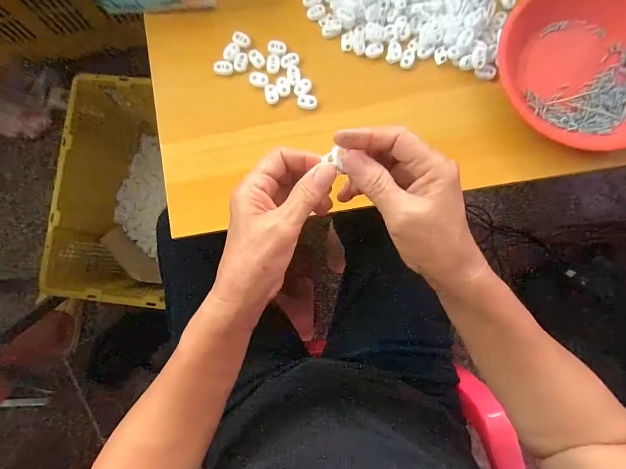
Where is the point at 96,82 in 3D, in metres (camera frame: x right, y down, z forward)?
(-0.496, -0.347, 0.723)

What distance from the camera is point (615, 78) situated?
0.39 metres

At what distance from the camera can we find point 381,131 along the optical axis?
9.18 inches

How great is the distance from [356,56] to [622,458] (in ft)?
1.44

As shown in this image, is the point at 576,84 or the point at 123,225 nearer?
the point at 576,84

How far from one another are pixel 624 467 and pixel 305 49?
0.48 metres

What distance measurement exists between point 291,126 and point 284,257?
8.06 inches

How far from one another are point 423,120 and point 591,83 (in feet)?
0.61

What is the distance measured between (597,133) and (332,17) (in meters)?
0.32

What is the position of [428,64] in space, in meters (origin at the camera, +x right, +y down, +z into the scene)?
(0.133, -0.198, 0.387)

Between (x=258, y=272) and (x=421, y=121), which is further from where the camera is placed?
(x=421, y=121)

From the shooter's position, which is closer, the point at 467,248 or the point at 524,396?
the point at 467,248

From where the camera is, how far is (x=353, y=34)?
38.6 centimetres

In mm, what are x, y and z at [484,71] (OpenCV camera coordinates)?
(194, -186, 381)

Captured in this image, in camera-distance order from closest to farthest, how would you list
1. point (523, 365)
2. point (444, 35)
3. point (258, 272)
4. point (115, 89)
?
point (258, 272) → point (523, 365) → point (444, 35) → point (115, 89)

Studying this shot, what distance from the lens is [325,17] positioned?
0.39m

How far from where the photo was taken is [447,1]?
0.37m

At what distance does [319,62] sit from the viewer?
38.5 centimetres

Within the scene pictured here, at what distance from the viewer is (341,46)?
38.6 cm

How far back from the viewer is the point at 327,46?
0.39 meters

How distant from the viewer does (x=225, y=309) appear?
234 mm

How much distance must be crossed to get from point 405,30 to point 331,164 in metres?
0.24

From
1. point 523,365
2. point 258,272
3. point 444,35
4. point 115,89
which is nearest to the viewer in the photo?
point 258,272
